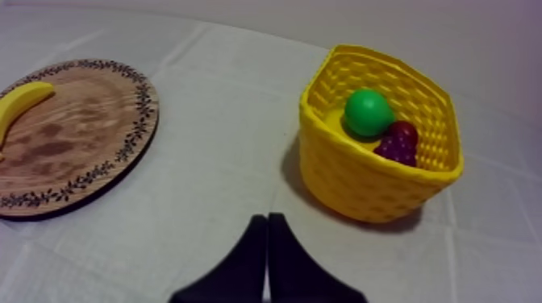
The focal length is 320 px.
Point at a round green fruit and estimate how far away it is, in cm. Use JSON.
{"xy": [369, 117], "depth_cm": 40.7}
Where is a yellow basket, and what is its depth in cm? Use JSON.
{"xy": [373, 188], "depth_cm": 27.8}
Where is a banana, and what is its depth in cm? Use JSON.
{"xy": [32, 92], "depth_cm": 34.3}
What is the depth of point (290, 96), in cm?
47.3
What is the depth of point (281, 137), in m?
0.405
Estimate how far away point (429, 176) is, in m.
0.251
